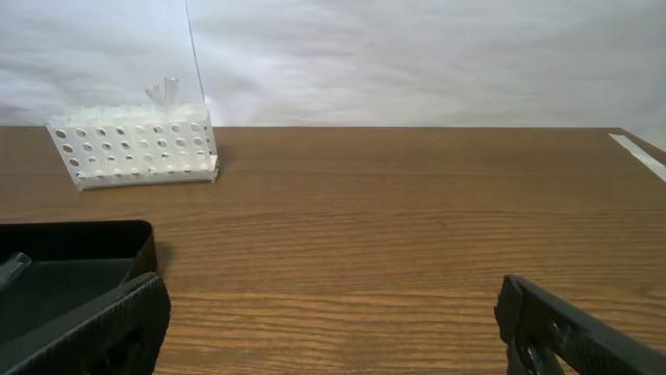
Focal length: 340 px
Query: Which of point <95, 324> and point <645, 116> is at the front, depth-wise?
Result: point <95, 324>
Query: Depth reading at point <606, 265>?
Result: roughly 343 mm
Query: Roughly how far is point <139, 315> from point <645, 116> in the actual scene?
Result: roughly 851 mm
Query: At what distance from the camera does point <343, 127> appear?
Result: roughly 628 mm
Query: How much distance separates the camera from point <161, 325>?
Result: roughly 97 mm
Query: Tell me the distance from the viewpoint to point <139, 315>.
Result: roughly 86 mm
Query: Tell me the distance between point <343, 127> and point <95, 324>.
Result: roughly 579 mm
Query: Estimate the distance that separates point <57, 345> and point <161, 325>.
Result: roughly 35 mm
